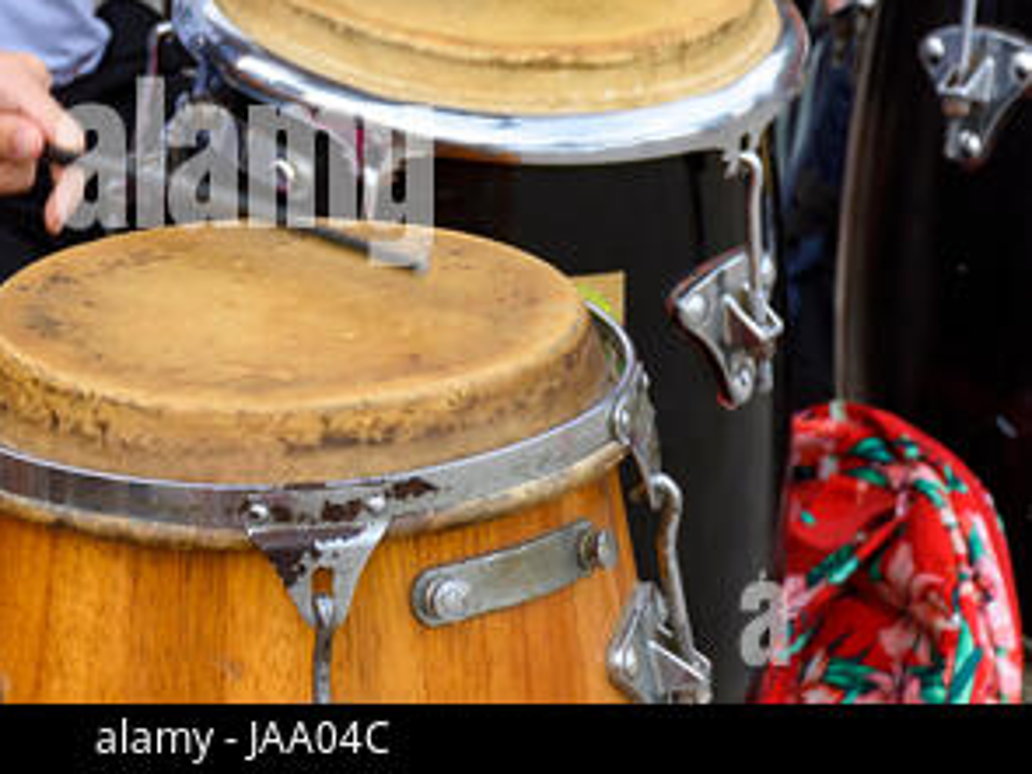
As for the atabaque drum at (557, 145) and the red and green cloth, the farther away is the red and green cloth.
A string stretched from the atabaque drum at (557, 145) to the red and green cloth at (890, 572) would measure 0.5m.
